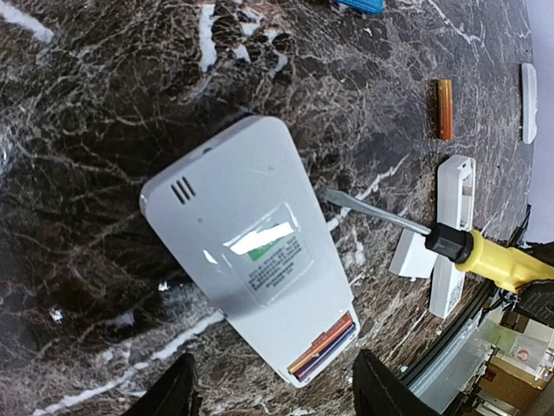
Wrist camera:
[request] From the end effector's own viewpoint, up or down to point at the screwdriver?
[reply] up
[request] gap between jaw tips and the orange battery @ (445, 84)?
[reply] about 19.5 cm
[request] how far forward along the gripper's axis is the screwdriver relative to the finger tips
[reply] about 1.8 cm
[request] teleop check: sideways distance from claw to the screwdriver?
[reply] 10.3 cm to the right
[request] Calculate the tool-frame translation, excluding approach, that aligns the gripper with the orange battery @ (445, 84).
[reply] 11.6 cm to the right / 9.7 cm up
